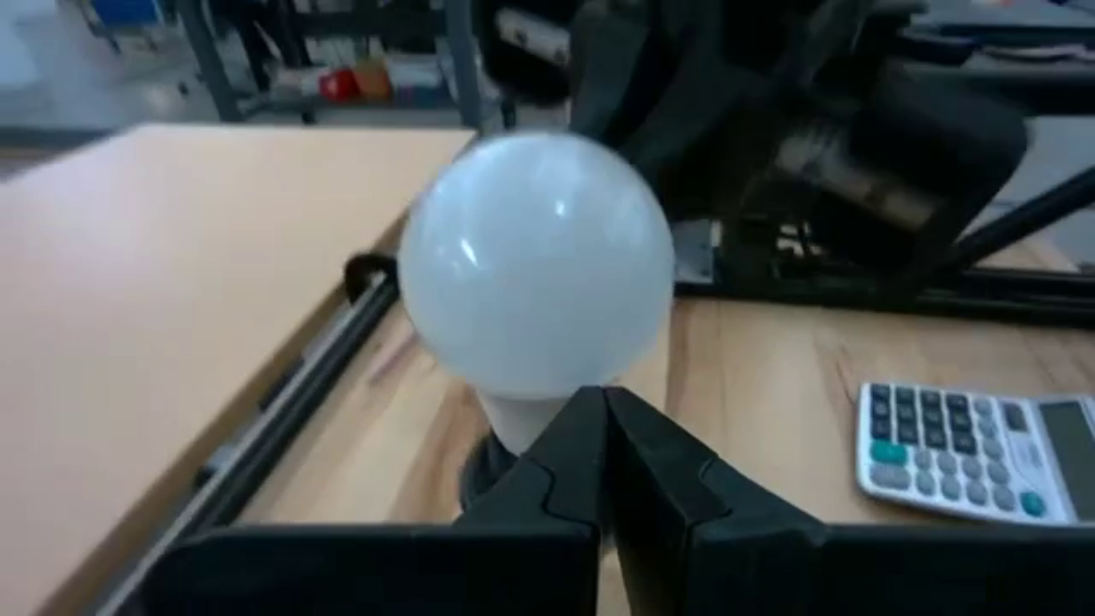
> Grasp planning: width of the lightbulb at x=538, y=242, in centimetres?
Roughly 6.6cm.
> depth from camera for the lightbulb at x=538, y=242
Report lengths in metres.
Roughly 0.124m.
